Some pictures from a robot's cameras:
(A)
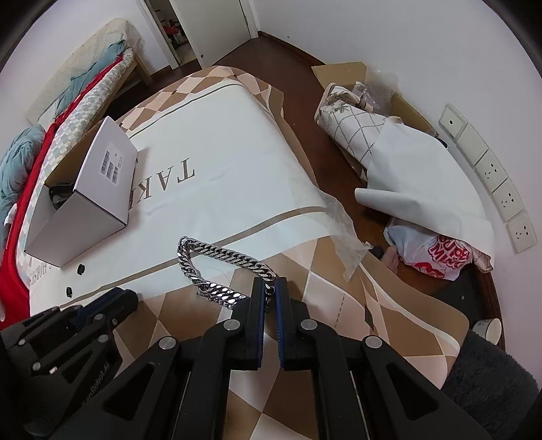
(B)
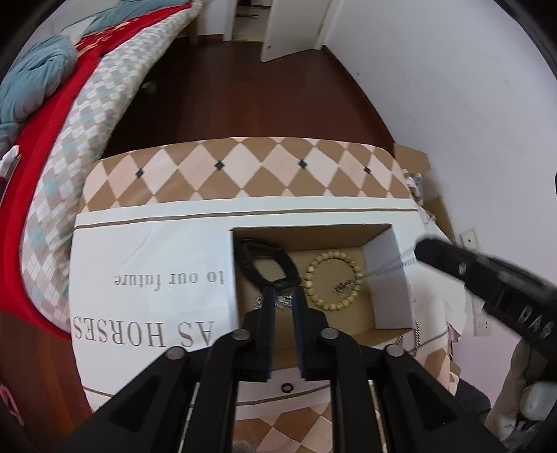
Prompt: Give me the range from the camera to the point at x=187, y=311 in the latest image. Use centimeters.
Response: The camera is 21.0 centimeters from the point at x=187, y=311 in the latest image.

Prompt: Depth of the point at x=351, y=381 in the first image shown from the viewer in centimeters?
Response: 4.5 centimeters or so.

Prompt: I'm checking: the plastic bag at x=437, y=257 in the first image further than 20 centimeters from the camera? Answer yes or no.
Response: yes

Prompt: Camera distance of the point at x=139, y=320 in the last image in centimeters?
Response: Roughly 19.2 centimeters.

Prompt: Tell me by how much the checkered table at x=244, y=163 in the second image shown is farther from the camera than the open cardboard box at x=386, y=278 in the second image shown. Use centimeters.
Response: by 5.9 centimeters

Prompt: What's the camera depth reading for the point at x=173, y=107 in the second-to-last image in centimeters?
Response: I'd say 24.9 centimeters.

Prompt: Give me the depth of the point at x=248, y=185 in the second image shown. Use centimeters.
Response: About 27.7 centimeters from the camera.

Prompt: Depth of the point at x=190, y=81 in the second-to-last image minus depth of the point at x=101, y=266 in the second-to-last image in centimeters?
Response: About 11.4 centimeters further away.

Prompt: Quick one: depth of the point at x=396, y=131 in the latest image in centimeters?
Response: Maybe 96.7 centimeters.

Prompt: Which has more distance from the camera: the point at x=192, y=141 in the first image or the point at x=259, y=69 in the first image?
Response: Farther: the point at x=259, y=69 in the first image

